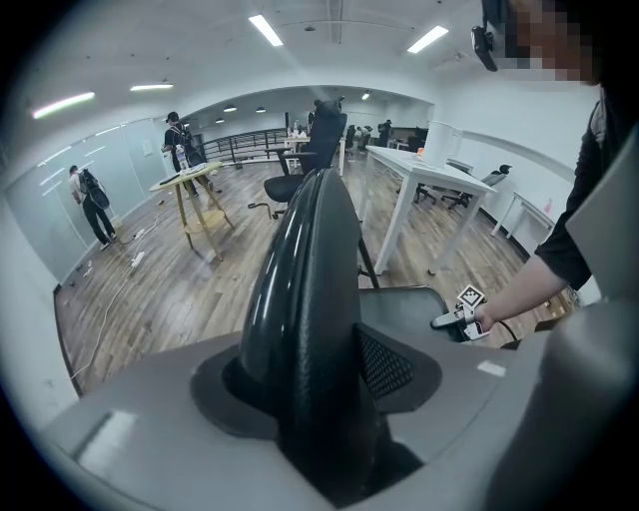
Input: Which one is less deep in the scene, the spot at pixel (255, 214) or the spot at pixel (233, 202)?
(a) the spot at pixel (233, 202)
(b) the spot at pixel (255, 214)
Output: (b)
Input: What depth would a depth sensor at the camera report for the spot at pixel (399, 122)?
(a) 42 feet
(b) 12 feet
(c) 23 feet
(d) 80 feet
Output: (b)
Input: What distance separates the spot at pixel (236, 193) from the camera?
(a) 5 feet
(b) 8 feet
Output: (b)
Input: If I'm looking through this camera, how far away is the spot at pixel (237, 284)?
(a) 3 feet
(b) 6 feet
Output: (a)
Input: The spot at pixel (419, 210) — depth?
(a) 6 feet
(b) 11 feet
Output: (a)
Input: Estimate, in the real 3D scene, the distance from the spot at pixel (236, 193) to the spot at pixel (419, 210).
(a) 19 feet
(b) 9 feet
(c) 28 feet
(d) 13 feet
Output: (b)
